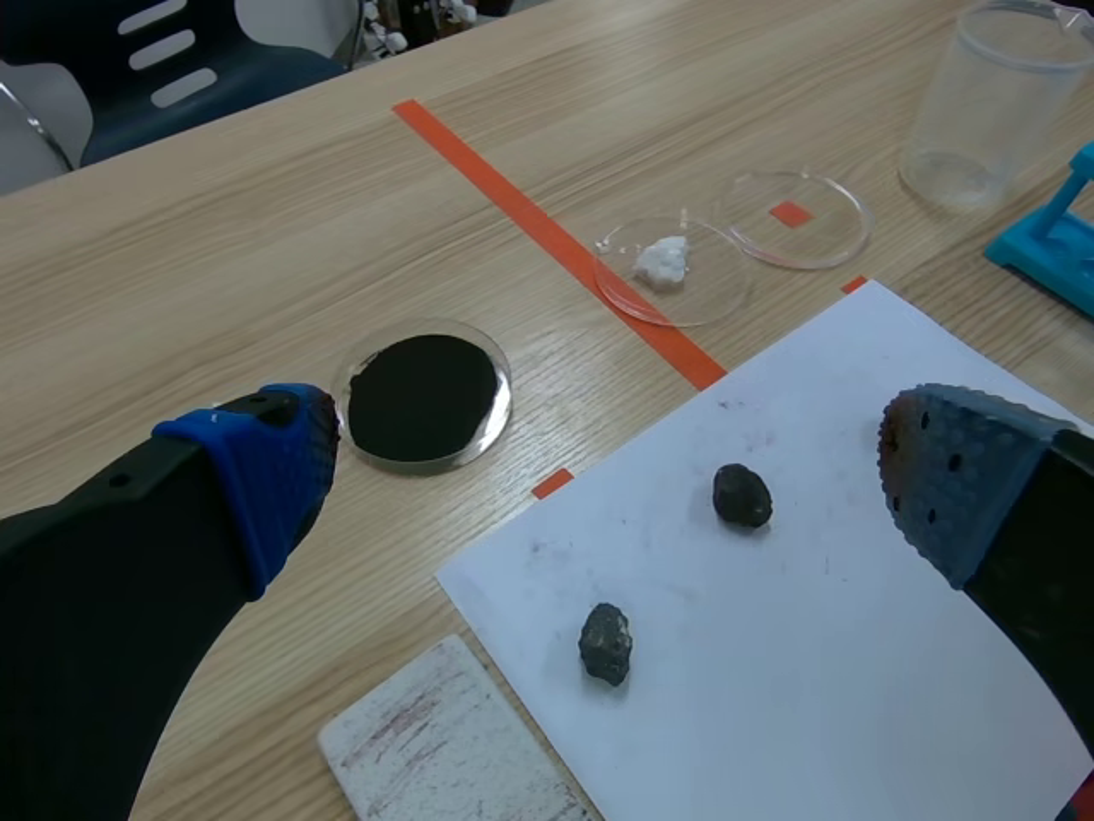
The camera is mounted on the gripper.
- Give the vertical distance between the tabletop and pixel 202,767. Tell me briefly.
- It's 0.0 cm up.
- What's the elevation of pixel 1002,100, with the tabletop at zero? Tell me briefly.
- It's 7.1 cm up.
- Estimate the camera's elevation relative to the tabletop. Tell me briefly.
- The camera is at 27.2 cm.
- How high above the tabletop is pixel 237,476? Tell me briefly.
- It's 19.7 cm up.
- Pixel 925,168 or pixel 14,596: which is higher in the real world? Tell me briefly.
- Pixel 14,596 is higher.
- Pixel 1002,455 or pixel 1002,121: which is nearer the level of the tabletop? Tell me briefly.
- It's pixel 1002,121.
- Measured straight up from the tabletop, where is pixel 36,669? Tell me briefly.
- Its height is 21.0 cm.
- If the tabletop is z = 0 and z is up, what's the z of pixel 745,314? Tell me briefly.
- It's 0.0 cm up.
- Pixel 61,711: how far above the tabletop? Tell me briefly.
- It's 20.6 cm up.
